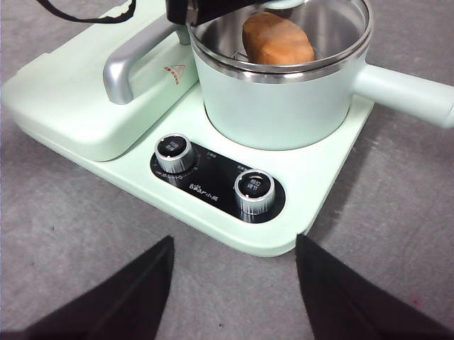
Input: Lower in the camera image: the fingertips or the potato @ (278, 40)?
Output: the fingertips
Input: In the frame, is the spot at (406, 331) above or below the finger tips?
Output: below
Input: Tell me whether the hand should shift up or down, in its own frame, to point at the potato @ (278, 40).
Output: up
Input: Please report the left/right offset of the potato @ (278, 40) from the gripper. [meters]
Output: 0.038 to the right
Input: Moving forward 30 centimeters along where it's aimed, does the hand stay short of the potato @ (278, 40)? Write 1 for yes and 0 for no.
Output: 0
